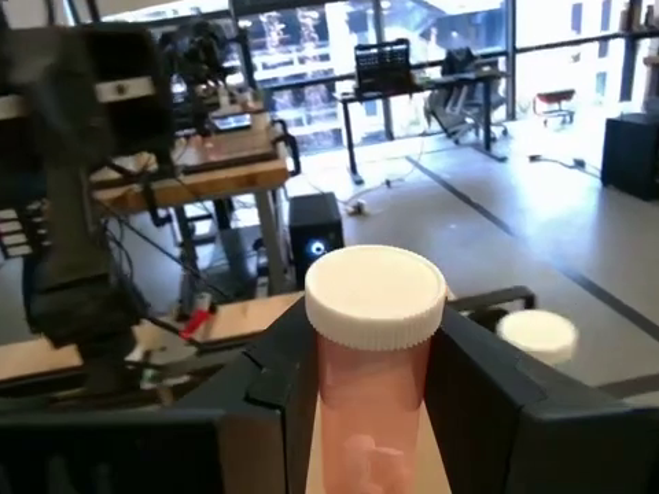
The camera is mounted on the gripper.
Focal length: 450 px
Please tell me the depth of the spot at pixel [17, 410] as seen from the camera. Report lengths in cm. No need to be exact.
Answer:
45 cm
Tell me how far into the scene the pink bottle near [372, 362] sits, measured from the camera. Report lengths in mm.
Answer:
80 mm
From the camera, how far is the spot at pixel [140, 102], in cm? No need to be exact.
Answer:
23 cm
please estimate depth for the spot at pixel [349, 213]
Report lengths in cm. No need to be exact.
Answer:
331 cm
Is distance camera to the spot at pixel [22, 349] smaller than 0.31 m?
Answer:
no
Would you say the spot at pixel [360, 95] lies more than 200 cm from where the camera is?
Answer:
yes
